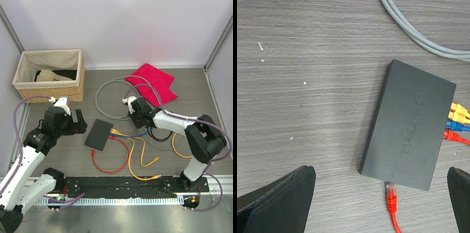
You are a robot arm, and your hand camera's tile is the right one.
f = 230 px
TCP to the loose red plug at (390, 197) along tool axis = 6.4 centimetres
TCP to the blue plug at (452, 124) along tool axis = 15.3 centimetres
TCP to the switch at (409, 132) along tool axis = 12.7 centimetres
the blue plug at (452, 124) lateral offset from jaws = 10.0 centimetres right
